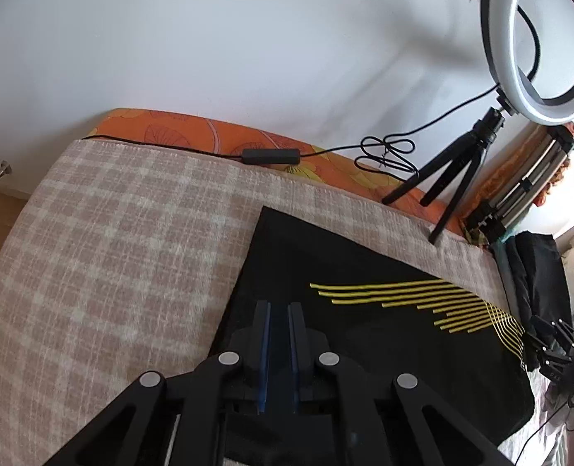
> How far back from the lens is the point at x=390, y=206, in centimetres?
33.6 centimetres
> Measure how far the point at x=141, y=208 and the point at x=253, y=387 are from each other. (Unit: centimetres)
19.8 centimetres
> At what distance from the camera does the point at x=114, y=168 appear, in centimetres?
21.7 centimetres
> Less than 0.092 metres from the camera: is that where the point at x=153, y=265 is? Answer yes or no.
no
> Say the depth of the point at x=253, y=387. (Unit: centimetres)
6.6 centimetres
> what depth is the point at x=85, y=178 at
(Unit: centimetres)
19.8 centimetres
